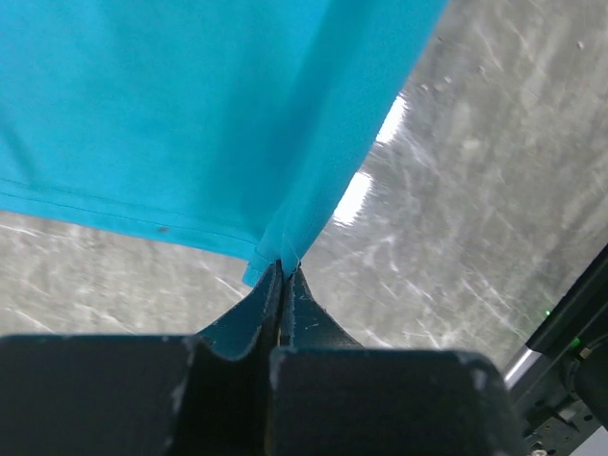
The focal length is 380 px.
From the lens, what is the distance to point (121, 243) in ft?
0.697

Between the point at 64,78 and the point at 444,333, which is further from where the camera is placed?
the point at 444,333

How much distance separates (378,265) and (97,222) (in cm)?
15.9

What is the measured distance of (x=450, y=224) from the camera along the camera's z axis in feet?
0.682

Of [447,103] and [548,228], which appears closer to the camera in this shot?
[447,103]

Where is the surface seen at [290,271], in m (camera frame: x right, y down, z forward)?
(-0.005, 0.016, 0.136)

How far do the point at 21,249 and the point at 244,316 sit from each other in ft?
0.628

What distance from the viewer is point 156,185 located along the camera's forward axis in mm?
196

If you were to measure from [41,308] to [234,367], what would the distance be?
0.248m

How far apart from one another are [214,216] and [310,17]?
108mm

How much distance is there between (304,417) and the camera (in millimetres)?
30

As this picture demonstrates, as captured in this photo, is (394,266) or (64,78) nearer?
(64,78)

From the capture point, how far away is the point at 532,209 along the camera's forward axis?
0.204m

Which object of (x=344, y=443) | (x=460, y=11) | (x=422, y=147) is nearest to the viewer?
(x=344, y=443)

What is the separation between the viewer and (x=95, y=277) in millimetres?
222

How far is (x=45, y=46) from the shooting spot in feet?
0.546

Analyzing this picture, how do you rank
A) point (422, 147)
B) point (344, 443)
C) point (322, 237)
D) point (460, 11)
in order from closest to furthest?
point (344, 443) < point (460, 11) < point (422, 147) < point (322, 237)

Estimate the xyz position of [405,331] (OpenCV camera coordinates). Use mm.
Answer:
(65, 66, 240)

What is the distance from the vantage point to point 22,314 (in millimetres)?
233

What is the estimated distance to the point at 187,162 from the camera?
0.191m

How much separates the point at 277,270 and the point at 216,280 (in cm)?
9.9

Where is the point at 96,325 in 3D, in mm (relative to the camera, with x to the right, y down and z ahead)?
(-132, 62, 237)

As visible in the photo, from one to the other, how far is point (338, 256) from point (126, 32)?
15.1 centimetres
